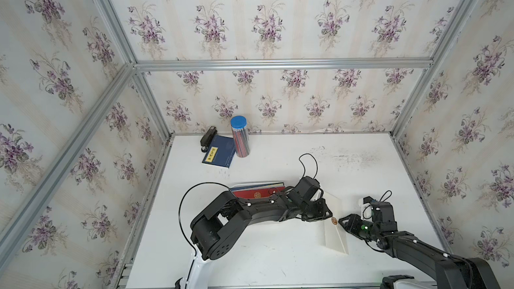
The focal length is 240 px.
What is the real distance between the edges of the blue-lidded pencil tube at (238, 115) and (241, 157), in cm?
20.8
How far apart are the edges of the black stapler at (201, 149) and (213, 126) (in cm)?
14.5
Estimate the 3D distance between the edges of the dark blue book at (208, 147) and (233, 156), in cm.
13.1
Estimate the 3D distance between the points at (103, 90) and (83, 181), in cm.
31.2
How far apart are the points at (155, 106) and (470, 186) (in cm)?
130.4
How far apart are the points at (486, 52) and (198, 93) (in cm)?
107.1
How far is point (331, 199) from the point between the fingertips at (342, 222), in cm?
10.3
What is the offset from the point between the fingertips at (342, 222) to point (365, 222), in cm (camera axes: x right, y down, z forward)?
4.5, -3.1, -11.2
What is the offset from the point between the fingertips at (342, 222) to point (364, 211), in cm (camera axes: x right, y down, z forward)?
4.6, -6.6, -10.4
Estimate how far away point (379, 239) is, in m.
0.681
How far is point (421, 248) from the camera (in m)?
0.560
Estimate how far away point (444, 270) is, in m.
0.444
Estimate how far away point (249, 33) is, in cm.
90.5
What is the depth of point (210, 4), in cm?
82.8
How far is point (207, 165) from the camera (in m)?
1.110
